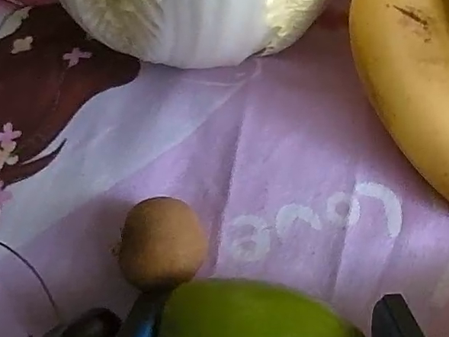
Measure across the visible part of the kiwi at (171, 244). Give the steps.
Real size ~ 2.5 cm
Endpoints: (118, 244), (208, 244)
Apparent size = 208 - 118 = 90 px
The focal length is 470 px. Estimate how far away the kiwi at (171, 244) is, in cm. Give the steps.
Distance from the camera = focal length * real size / apparent size = 470 * 2.5 / 90 = 13.1 cm
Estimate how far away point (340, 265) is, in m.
0.140
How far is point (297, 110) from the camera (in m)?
0.164
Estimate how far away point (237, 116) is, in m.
0.161
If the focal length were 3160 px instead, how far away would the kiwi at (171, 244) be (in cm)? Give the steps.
Distance from the camera = focal length * real size / apparent size = 3160 * 2.5 / 90 = 87.8 cm
